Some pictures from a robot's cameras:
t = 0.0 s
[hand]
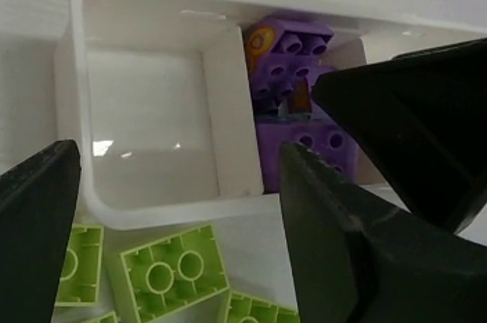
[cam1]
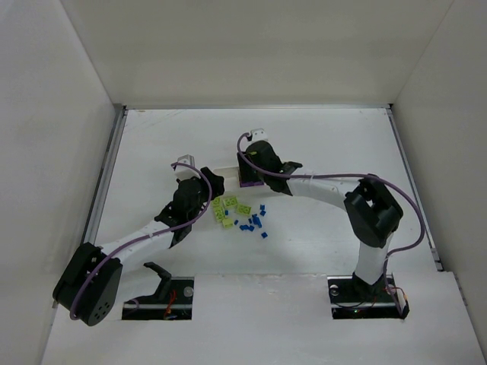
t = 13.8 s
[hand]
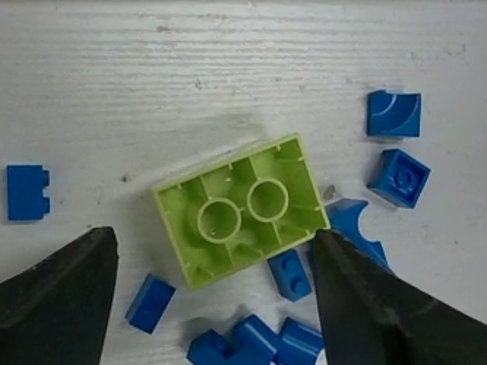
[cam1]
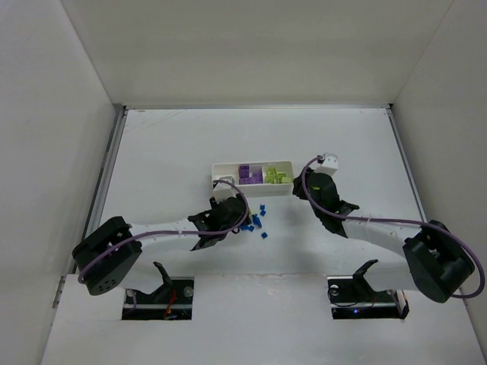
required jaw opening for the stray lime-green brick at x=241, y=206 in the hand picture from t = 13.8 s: 3.2 centimetres
